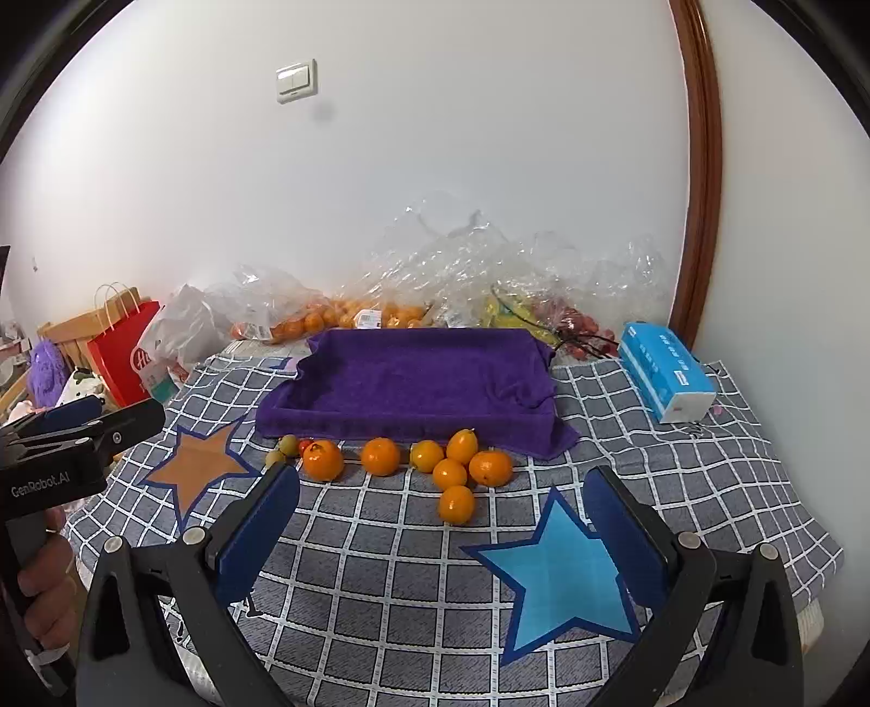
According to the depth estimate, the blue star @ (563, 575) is 22.7 centimetres from the camera.
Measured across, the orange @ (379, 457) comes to 4.0 centimetres.
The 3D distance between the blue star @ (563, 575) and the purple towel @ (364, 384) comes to 35.2 centimetres.
